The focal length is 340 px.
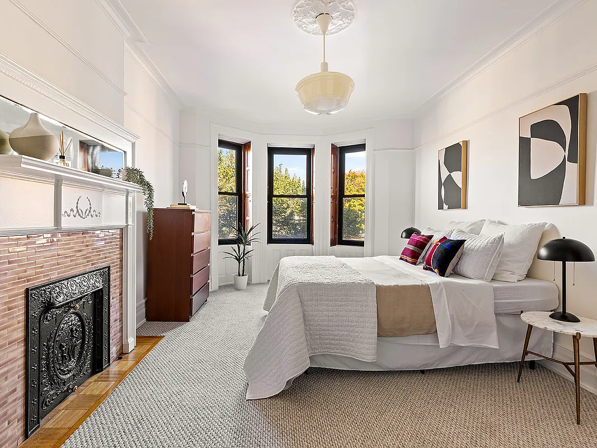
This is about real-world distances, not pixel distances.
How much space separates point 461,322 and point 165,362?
225 centimetres

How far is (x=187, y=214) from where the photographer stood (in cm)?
367

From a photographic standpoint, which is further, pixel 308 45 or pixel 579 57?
pixel 308 45

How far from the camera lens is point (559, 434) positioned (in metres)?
1.82

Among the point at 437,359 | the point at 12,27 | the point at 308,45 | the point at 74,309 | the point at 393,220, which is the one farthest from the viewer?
the point at 393,220

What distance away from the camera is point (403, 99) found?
15.0 feet

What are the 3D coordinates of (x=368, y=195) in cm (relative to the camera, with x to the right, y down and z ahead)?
(111, -44, 541)

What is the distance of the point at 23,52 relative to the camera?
5.55ft

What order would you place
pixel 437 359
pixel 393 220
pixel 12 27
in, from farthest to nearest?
pixel 393 220 > pixel 437 359 > pixel 12 27

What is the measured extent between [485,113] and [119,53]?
11.3ft

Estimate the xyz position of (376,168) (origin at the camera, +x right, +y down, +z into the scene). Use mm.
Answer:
(1211, -862, 5328)

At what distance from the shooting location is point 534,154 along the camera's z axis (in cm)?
281

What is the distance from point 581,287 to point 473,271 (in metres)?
0.67

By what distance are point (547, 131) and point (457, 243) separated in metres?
1.07

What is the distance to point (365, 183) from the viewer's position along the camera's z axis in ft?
18.0

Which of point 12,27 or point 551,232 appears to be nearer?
point 12,27

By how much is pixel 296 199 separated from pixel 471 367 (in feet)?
12.9

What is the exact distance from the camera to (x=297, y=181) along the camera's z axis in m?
6.04

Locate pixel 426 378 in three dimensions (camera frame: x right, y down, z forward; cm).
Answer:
(92, 110, 247)

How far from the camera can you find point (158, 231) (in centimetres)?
364

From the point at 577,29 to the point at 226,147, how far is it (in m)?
4.46

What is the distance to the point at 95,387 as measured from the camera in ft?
7.28

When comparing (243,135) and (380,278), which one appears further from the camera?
(243,135)
